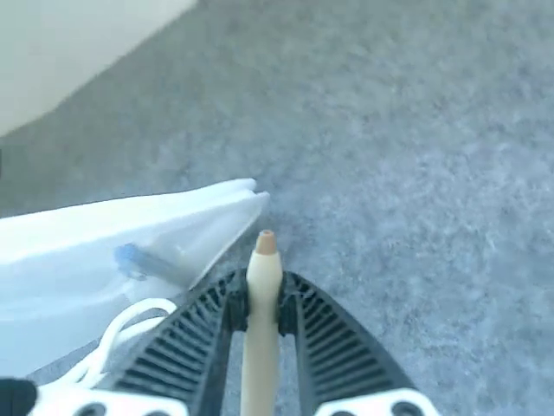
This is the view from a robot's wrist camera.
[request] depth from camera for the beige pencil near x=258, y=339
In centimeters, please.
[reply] Approximately 12.7 cm.
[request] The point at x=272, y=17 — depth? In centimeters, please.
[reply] Approximately 34.6 cm.
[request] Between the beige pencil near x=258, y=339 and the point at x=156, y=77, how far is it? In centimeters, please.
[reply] Approximately 38.1 cm.
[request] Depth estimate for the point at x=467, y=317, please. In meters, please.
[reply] Approximately 0.206 m.
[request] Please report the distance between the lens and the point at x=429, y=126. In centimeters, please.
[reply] Approximately 24.3 cm.
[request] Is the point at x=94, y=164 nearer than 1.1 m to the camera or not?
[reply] Yes.
